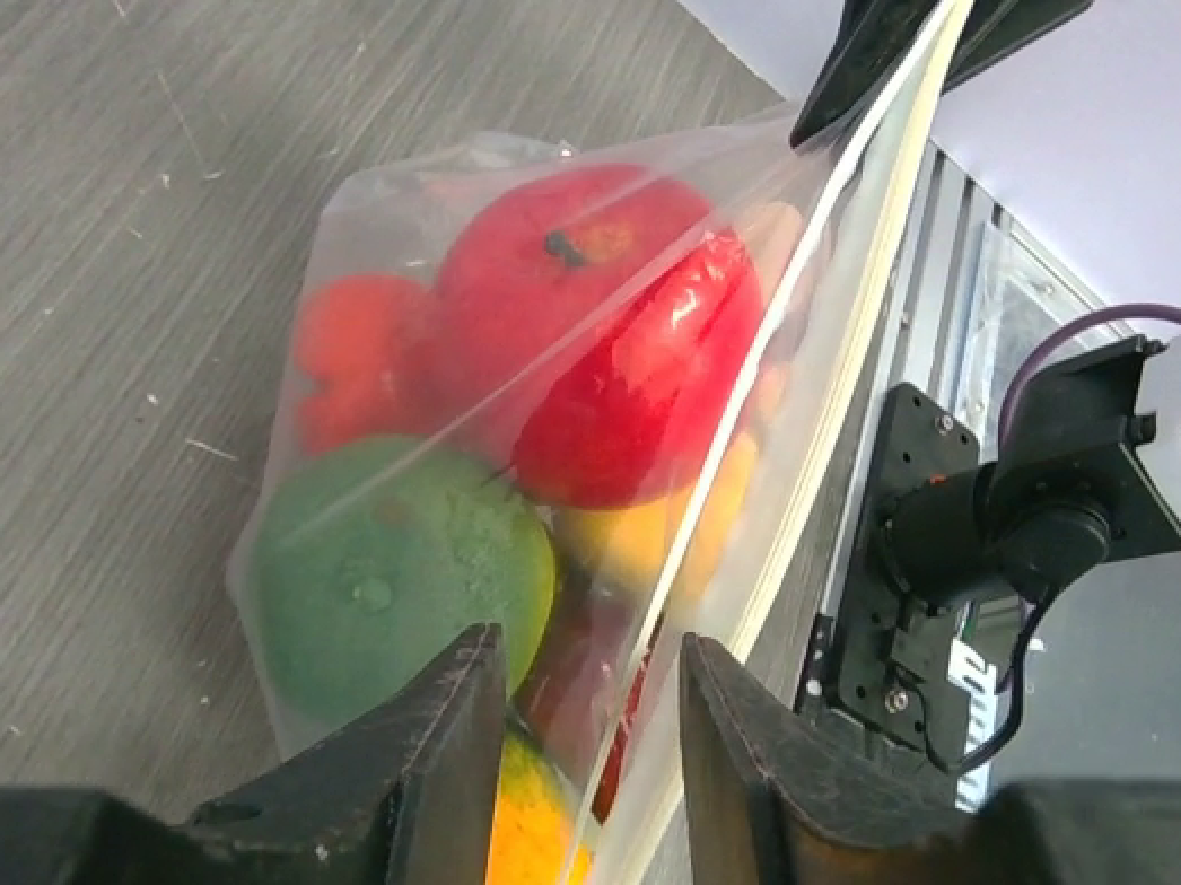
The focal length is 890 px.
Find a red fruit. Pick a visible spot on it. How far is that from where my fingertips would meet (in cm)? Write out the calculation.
Where the fingertips would meet: pixel (587, 647), depth ≈ 14.9 cm
Red fruit: pixel (592, 281), depth ≈ 18.3 cm
Forward = object depth - fingertip depth = 18.3 - 14.9 = 3.4 cm
Right of the fingertips ≈ 0.1 cm
Down from the fingertips ≈ -7.2 cm
Total distance = √(forward² + right² + down²) = √(3.4² + 0.1² + (-7.2)²) = 8.0 cm
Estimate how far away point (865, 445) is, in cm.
48.3
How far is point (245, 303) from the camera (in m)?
0.32
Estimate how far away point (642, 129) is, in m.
0.46
